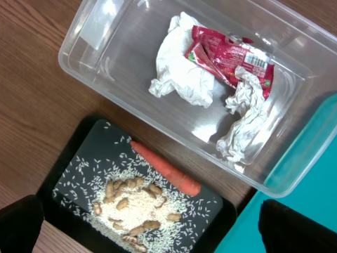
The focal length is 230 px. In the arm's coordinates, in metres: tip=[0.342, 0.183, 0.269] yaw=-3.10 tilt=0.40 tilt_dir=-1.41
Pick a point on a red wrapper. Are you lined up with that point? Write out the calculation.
Red wrapper: at (228, 54)
Going straight down, the gripper lands at: (160, 138)
Error right in the picture: about 0.093 m
Error up in the picture: about 0.122 m
Picture right, in the arm's axes = (cos(yaw), sin(yaw)) = (cos(-3.10), sin(-3.10)) = (-0.999, -0.042)
Picture up, in the arm's axes = (-sin(yaw), cos(yaw)) = (0.042, -0.999)
Move = error right * picture right + error up * picture up = 0.093 * (-0.999, -0.042) + 0.122 * (0.042, -0.999) = (-0.088, -0.126) m
New position = tip + move = (0.342, 0.183) + (-0.088, -0.126) = (0.254, 0.057) m
Distance to move = sqrt((-0.088)^2 + (-0.126)^2) = 0.154 m
Lined up (within 0.02 m)? 0.154 >= 0.02, so no
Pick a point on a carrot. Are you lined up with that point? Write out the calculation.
Carrot: at (165, 169)
Going straight down, the gripper lands at: (160, 138)
Error right in the picture: about 0.008 m
Error up in the picture: about -0.043 m
Picture right, in the arm's axes = (cos(yaw), sin(yaw)) = (cos(-3.10), sin(-3.10)) = (-0.999, -0.042)
Picture up, in the arm's axes = (-sin(yaw), cos(yaw)) = (0.042, -0.999)
Move = error right * picture right + error up * picture up = 0.008 * (-0.999, -0.042) + (-0.043) * (0.042, -0.999) = (-0.010, 0.043) m
New position = tip + move = (0.342, 0.183) + (-0.010, 0.043) = (0.332, 0.226) m
Distance to move = sqrt((-0.010)^2 + 0.043^2) = 0.044 m
Lined up (within 0.02 m)? 0.044 >= 0.02, so no
